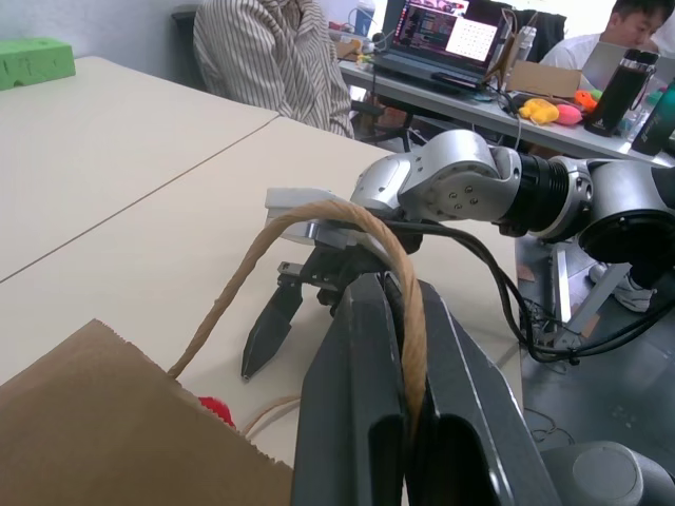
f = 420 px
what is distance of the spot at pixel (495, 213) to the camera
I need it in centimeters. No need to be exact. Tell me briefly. The depth of the spot at pixel (495, 213) is 31 cm.
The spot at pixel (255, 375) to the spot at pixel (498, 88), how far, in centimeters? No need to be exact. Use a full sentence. In the real scene, the spot at pixel (255, 375) and the spot at pixel (498, 88) are separated by 123 cm, point to point.
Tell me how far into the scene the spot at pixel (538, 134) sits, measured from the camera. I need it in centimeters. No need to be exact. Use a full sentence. In this image, the depth of the spot at pixel (538, 134) is roughly 106 cm.
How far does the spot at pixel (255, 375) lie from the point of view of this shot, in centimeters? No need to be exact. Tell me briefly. The depth of the spot at pixel (255, 375) is 30 cm.
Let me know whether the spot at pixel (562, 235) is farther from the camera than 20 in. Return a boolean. false
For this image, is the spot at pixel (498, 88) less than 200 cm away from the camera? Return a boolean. true
